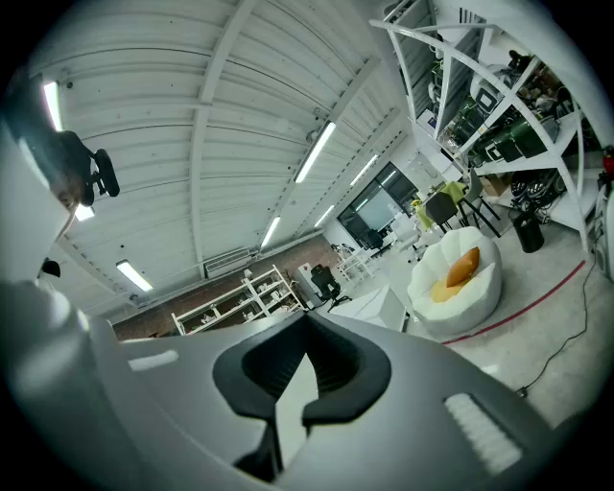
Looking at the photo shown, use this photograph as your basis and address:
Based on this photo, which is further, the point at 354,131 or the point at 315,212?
the point at 315,212

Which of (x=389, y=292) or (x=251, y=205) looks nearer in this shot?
(x=389, y=292)

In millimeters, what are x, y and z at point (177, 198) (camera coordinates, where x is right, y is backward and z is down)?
(-1852, -1622, -575)

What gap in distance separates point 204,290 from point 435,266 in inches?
190.52

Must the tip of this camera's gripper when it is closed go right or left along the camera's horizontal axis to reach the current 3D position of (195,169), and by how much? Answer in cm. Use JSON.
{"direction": "left", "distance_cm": 126.4}

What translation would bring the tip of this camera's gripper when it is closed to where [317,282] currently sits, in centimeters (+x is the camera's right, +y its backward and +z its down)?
(21.4, -307.8, 91.9)

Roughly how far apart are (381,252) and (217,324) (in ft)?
19.454

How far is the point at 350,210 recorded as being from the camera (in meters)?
5.771

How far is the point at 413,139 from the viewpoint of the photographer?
3.580 meters

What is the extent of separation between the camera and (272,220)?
332.7 centimetres

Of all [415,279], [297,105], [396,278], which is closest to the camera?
[415,279]

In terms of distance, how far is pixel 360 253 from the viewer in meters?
3.796

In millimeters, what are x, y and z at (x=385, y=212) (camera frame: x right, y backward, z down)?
(2924, -5071, -1019)

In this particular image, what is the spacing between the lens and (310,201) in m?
4.515

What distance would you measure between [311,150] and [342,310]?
93.09 inches

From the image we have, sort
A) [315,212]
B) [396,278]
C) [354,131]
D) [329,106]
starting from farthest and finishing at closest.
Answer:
[315,212] > [354,131] > [396,278] > [329,106]

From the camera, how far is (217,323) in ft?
9.828

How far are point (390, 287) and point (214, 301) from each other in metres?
3.838

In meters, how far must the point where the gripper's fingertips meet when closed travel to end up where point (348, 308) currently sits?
1.809

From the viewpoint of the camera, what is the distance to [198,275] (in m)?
3.321

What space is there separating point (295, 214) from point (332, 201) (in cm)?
154.8

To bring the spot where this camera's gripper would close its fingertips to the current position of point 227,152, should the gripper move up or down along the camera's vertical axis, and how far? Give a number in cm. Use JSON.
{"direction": "up", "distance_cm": 120.3}

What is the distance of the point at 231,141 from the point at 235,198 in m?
1.059

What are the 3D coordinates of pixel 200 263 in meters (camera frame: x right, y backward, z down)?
(-2.474, -2.863, 0.551)

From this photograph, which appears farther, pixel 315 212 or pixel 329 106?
pixel 315 212

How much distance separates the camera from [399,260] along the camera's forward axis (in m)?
3.126

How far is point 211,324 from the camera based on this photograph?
2787mm
